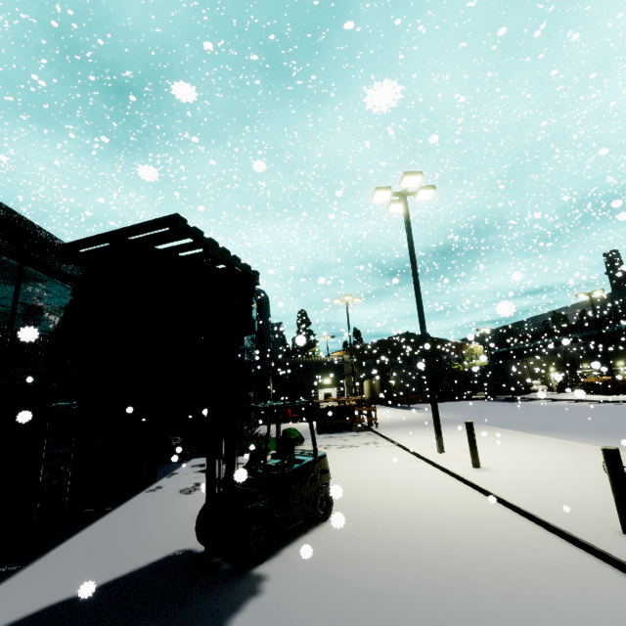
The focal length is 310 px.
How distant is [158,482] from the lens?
31.1 feet

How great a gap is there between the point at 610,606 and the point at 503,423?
17091 mm

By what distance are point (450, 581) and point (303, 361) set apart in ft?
75.3

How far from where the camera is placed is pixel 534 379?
157 ft

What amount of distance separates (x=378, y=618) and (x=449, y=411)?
26.7 m

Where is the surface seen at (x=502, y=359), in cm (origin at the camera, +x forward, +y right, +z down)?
(5534, 3347, 822)

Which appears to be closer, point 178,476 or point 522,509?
point 522,509

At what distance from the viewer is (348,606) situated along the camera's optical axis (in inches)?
141

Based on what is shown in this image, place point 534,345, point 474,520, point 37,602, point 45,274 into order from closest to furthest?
point 37,602
point 474,520
point 45,274
point 534,345

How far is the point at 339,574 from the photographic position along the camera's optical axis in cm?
420

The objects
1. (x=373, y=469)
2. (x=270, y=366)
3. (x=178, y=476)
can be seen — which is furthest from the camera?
(x=270, y=366)

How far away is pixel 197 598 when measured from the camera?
3908 millimetres

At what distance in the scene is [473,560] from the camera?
14.2 ft

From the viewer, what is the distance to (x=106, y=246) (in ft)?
12.5

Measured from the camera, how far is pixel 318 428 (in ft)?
59.0

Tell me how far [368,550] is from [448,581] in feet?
4.10

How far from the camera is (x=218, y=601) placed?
382cm

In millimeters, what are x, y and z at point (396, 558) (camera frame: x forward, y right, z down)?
(4504, 1203, 3540)

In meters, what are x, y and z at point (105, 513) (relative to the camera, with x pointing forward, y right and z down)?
(7.16, -4.75, 4.58)

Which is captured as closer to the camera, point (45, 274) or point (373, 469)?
point (373, 469)

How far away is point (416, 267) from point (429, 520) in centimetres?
844

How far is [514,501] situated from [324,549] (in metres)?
3.79
